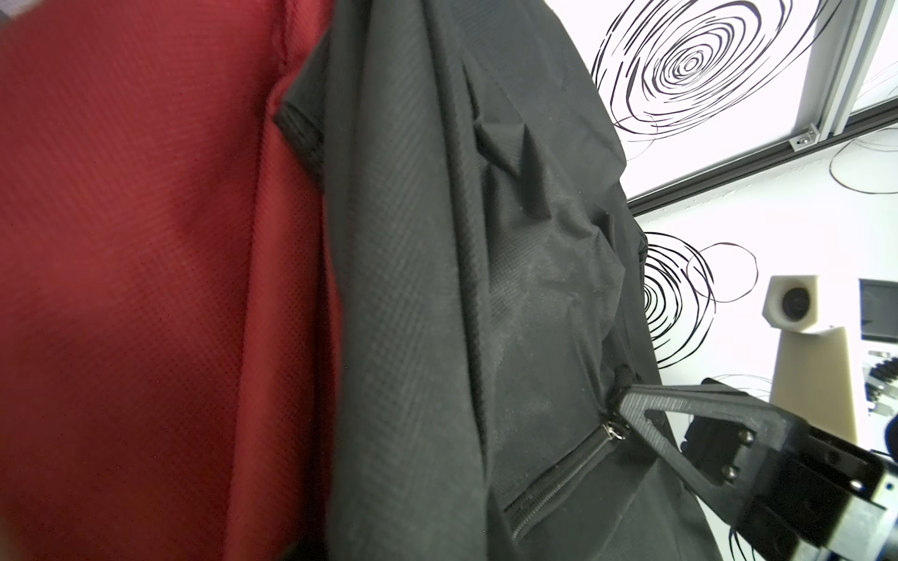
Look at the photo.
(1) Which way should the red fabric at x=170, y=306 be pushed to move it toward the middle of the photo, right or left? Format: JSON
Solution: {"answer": "right"}
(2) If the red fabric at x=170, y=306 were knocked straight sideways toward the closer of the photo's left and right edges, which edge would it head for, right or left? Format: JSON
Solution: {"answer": "left"}
